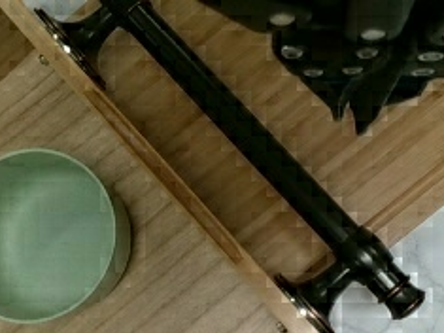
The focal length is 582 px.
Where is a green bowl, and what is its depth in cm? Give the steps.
Pixel: (38, 233)
Opposite edges: (2, 155), (71, 311)
Span in pixels = sqrt((71 - 2)^2 + (311 - 155)^2) = 171 px
Real span: about 11.7 cm
Distance from the camera = focal length * real span / span in pixels = 582 * 11.7 / 171 = 39.8 cm
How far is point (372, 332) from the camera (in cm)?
43.2
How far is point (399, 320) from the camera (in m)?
0.430
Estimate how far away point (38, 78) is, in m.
0.446
